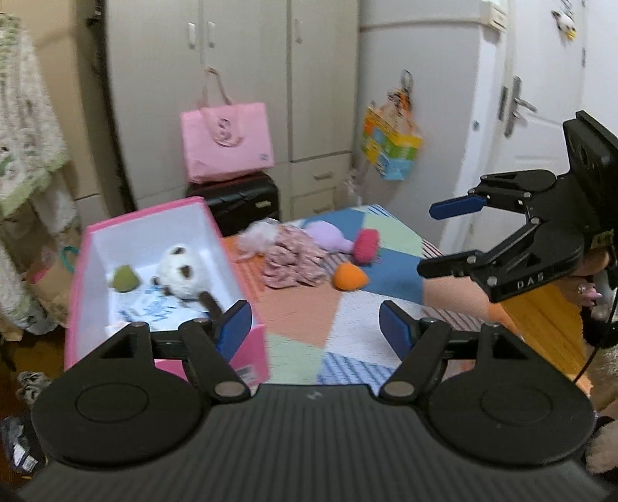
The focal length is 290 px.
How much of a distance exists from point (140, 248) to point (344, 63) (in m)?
1.158

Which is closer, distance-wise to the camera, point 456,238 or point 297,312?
point 297,312

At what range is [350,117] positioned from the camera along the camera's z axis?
1.305m

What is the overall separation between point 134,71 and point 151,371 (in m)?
1.092

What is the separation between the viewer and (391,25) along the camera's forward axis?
3.011ft

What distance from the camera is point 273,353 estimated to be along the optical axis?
34.2 centimetres

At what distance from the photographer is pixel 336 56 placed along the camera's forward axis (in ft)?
3.572

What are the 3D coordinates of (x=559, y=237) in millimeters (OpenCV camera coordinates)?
(172, -1, 145)

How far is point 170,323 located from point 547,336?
1.594 metres

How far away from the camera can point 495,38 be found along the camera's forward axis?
59.9 centimetres

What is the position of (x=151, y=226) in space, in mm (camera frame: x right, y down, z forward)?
(-264, -20, 420)

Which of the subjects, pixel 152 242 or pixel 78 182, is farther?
pixel 78 182

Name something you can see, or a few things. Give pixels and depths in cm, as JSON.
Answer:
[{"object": "green soft toy", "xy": [124, 278], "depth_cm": 37.6}, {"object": "white panda plush", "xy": [179, 276], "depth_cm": 36.4}]

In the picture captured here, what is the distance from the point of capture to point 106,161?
3.334 ft

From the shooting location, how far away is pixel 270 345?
0.353m

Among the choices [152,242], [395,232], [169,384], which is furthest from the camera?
[395,232]

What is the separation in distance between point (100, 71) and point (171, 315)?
122.2cm

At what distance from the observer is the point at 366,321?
39.0 centimetres
